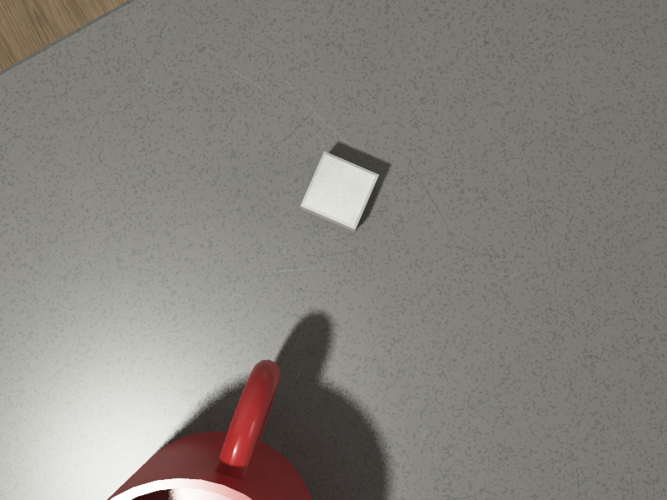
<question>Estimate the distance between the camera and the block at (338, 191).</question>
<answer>About 17.3 inches.</answer>
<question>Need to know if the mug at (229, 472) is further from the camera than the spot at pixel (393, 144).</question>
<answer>no</answer>
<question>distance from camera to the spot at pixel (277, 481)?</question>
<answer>I'd estimate 15.9 inches.</answer>
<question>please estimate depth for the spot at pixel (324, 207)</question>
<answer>The depth is 17.3 inches.</answer>
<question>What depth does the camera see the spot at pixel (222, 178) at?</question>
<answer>Looks like 18.2 inches.</answer>
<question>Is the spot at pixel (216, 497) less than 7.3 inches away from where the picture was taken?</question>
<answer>no</answer>
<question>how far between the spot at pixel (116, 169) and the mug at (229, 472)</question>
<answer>About 6.1 inches, straight-line.</answer>
